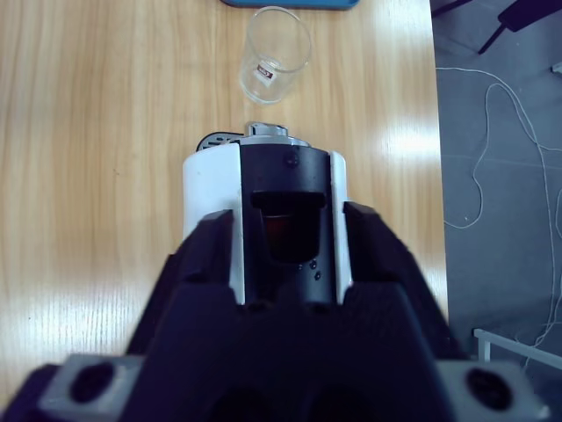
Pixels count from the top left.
So how far away from us is pixel x=249, y=105 in this picture? Reply in plain English.
Answer:
The camera sees pixel x=249, y=105 at a depth of 0.346 meters.
So how far away from us is pixel x=366, y=192 in this picture? Reply in plain English.
Answer:
The camera sees pixel x=366, y=192 at a depth of 0.406 meters.
So how far away from us is pixel x=262, y=76 in this picture? Reply in plain English.
Answer:
The camera sees pixel x=262, y=76 at a depth of 0.292 meters.
So how far away from us is pixel x=487, y=270 in this picture? Reply in plain English.
Answer:
The camera sees pixel x=487, y=270 at a depth of 1.560 meters.
So how far away from us is pixel x=230, y=104 in this picture? Reply in plain English.
Answer:
The camera sees pixel x=230, y=104 at a depth of 0.338 meters.
So how far away from us is pixel x=111, y=188 in this picture? Reply in plain English.
Answer:
The camera sees pixel x=111, y=188 at a depth of 0.290 meters.
